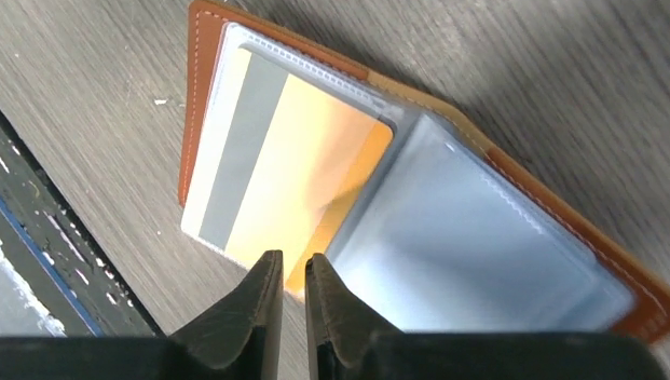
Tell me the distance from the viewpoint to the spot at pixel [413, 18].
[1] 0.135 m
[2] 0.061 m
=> 1
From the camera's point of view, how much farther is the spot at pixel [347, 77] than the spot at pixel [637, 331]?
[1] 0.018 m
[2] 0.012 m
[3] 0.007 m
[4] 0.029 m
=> 4
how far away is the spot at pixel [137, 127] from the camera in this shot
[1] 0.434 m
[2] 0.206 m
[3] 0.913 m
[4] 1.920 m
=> 2
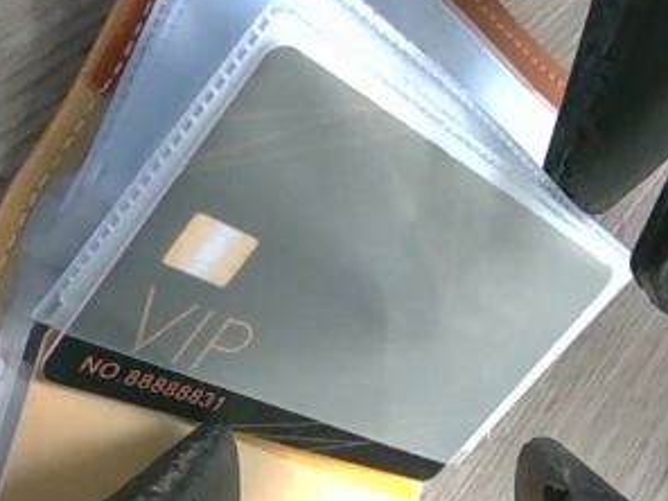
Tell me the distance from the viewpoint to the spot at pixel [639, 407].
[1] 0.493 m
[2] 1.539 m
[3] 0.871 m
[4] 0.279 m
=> 4
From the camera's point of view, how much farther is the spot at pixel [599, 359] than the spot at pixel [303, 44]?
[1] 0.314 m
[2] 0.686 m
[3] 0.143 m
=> 3
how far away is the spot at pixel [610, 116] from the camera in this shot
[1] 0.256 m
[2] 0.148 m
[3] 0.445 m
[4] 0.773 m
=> 2
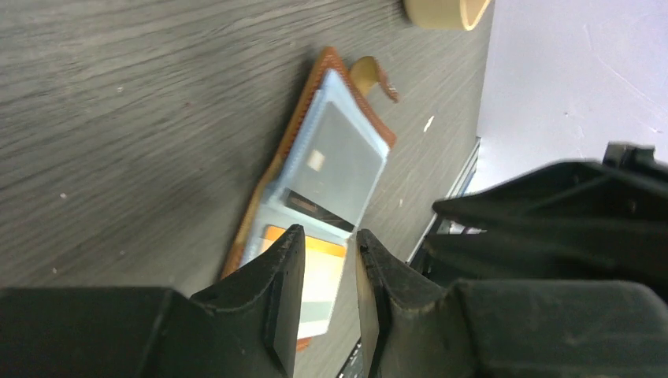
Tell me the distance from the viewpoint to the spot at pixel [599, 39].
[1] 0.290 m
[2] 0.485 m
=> 2
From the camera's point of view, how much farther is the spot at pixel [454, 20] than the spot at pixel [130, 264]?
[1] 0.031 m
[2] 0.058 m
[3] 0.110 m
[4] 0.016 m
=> 3
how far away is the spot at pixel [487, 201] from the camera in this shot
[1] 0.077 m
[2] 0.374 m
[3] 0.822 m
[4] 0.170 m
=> 4
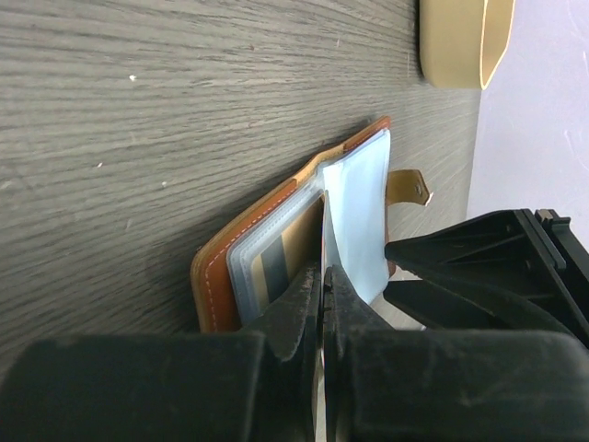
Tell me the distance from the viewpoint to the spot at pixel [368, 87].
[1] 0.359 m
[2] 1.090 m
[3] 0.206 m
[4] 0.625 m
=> 3
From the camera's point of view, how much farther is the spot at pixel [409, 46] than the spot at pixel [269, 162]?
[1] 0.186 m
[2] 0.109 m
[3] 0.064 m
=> 2
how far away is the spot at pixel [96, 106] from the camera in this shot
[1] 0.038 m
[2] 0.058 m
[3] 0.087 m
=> 3
